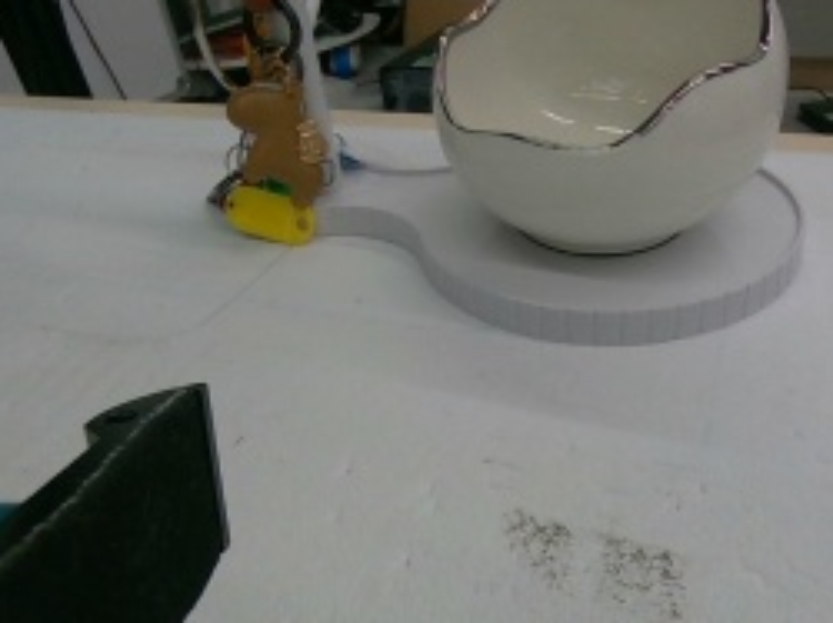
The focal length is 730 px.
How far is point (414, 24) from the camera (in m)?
2.345
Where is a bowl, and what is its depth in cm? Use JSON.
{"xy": [614, 111], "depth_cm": 32.5}
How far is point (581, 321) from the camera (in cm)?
26.8
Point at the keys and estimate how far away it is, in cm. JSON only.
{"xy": [268, 161], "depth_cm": 33.1}
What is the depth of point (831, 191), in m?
0.354
